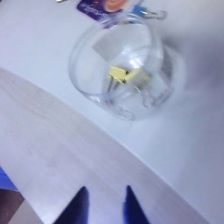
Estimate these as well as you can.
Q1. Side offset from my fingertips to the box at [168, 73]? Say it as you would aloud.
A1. Right forty-eight millimetres.

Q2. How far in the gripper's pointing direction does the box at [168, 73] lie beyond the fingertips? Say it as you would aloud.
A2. One hundred ninety-one millimetres.

